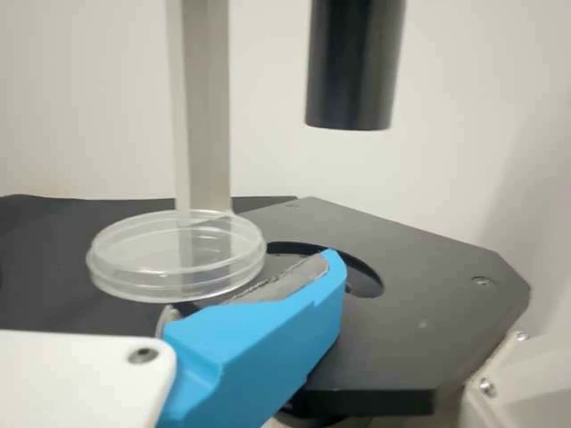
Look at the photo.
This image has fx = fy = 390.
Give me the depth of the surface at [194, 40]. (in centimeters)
27.3 cm from the camera.
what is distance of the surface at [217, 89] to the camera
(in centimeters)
Looks like 29.2 cm.
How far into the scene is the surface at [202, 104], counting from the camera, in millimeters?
The surface at [202, 104] sits about 285 mm away.
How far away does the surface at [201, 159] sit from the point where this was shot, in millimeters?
I'd say 289 mm.
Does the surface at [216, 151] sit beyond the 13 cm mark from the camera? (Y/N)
Y.
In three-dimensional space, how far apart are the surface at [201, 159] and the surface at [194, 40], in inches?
My estimate is 3.2 in.
